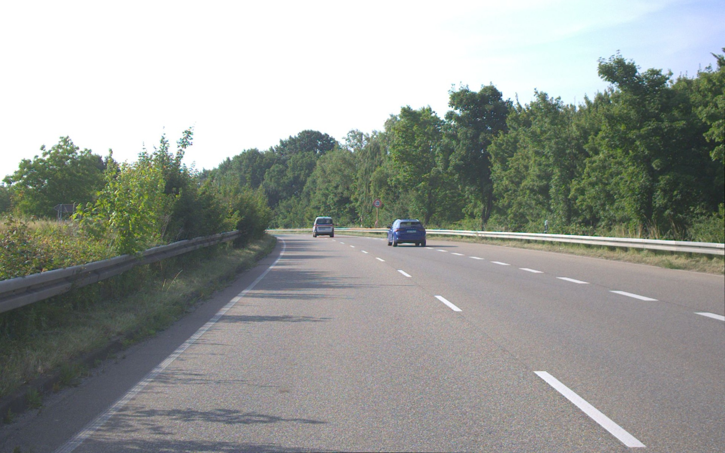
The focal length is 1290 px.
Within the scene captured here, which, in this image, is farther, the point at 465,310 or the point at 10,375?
the point at 465,310

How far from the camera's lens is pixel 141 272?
67.9 ft

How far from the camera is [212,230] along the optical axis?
3134 centimetres

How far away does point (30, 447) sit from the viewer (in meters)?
8.67

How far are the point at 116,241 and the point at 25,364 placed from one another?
8.33 metres

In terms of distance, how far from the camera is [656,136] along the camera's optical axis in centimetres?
4741

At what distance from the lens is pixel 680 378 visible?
12452mm

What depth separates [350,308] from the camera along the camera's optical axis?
847 inches

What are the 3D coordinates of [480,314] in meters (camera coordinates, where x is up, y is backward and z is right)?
(-1.45, -20.29, 1.90)

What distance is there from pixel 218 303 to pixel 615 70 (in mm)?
30205

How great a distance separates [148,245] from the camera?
1998cm

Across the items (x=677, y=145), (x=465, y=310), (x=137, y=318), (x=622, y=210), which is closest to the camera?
(x=137, y=318)

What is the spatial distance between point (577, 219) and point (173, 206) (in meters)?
41.5

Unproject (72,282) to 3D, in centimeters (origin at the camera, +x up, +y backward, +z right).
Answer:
(-69, -1471, -327)

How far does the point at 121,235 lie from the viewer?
780 inches

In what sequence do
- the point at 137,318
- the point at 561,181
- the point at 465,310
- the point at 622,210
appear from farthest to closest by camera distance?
1. the point at 561,181
2. the point at 622,210
3. the point at 465,310
4. the point at 137,318

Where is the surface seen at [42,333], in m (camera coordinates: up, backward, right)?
(-1.16, -13.53, -3.32)

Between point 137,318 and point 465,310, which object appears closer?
point 137,318

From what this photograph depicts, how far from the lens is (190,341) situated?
16.0 meters

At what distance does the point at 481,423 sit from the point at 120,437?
2679 millimetres

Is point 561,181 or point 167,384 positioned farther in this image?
point 561,181

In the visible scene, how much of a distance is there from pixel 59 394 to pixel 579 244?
47612mm

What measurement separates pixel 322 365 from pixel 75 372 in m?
2.82
